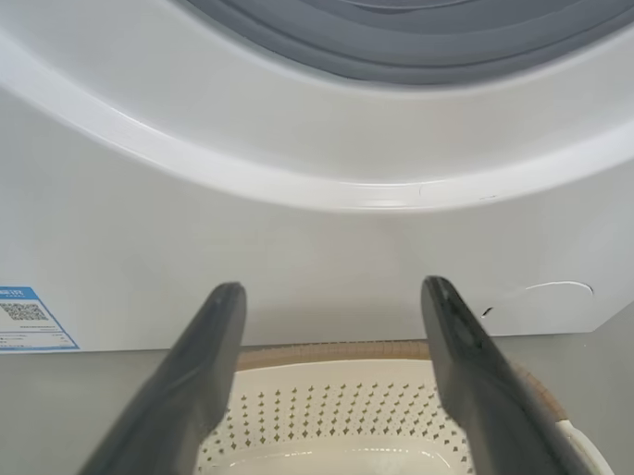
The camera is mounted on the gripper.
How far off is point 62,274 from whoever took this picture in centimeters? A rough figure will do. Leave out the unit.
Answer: 31
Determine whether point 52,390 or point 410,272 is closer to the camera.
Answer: point 410,272
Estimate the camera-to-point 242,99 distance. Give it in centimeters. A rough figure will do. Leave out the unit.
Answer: 22
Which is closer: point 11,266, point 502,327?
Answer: point 11,266
